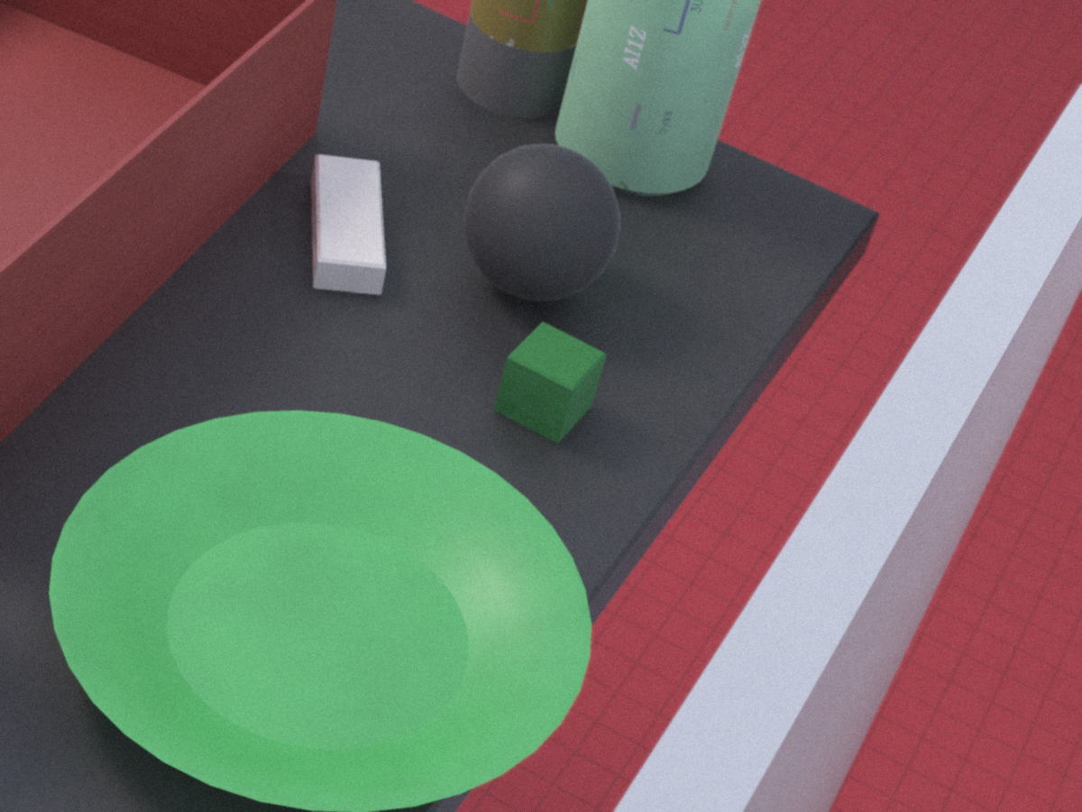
Would you mind estimating how wide the ball @ x=542, y=222 is (metres)? Roughly is fine. -> 0.07
